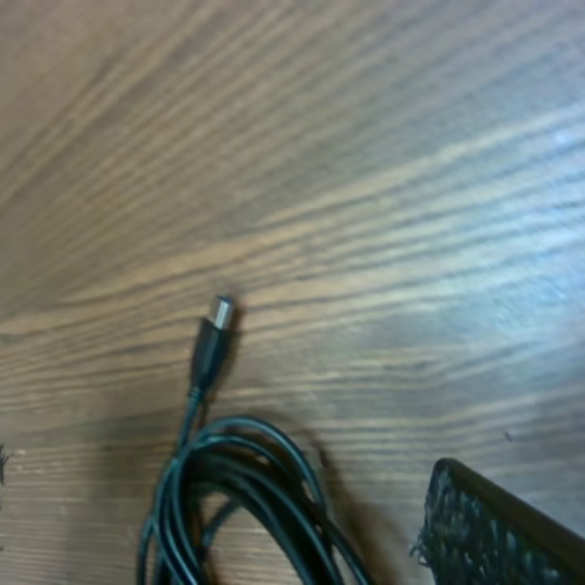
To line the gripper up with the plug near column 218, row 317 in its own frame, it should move 1 millimetre to the left and 41 millimetres down.
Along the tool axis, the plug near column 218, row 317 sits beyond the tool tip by 144 millimetres.
